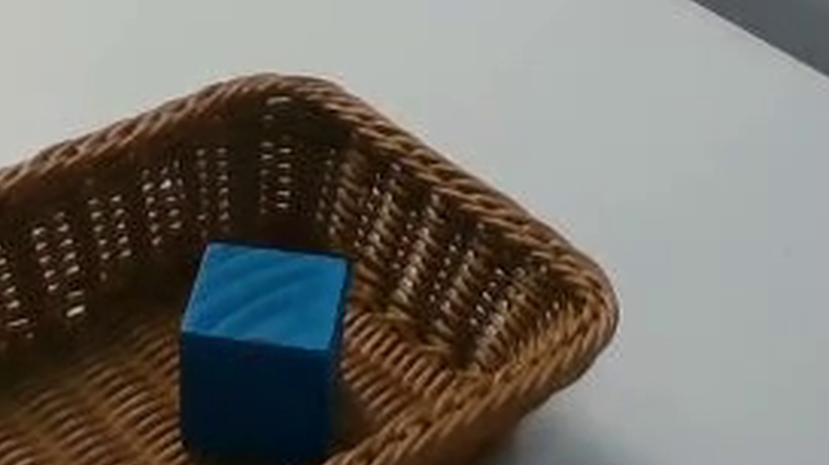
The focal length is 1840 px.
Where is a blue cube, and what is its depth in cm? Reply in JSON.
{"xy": [265, 308], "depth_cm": 60.9}
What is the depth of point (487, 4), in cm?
92.5
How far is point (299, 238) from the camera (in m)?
0.728
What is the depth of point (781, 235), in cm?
78.0
